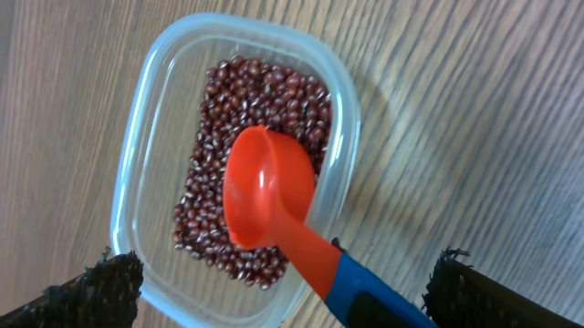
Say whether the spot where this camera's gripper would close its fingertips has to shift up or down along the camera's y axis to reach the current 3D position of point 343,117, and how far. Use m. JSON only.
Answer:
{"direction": "up", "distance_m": 0.054}

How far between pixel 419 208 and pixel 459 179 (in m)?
0.028

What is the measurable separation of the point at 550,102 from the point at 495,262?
92mm

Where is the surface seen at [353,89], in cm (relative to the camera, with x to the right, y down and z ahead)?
(2.6, -3.0, 12.2)

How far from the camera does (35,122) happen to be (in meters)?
0.308

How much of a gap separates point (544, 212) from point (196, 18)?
20.7 cm

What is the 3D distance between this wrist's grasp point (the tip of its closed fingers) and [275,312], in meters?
0.063

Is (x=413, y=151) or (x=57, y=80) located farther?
(x=57, y=80)

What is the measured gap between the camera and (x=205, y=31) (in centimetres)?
14.5

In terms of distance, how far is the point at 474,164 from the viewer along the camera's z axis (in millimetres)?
168

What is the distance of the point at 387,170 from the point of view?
18.5cm

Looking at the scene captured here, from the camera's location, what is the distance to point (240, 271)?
0.617 ft

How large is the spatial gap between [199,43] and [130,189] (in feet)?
0.299

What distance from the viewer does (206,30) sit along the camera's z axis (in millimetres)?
144

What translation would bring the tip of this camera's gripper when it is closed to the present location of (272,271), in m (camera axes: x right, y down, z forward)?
(-0.010, 0.032, 0.088)

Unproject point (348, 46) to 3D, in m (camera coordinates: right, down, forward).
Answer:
(0.037, -0.074, 0.188)

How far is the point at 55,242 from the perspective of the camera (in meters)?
0.310

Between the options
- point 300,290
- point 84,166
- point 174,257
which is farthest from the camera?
point 84,166

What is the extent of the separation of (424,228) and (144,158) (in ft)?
0.563

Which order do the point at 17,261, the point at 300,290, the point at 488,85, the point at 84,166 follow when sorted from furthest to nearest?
the point at 17,261, the point at 84,166, the point at 488,85, the point at 300,290

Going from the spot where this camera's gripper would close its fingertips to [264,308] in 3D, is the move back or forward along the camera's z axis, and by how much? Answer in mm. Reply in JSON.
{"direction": "forward", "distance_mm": 56}

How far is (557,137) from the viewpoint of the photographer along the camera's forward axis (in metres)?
0.154

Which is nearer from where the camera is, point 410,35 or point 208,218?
point 410,35

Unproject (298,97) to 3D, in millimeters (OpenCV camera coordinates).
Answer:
(5, -37, 166)

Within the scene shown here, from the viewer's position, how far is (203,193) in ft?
0.656

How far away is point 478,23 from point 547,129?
0.224 feet
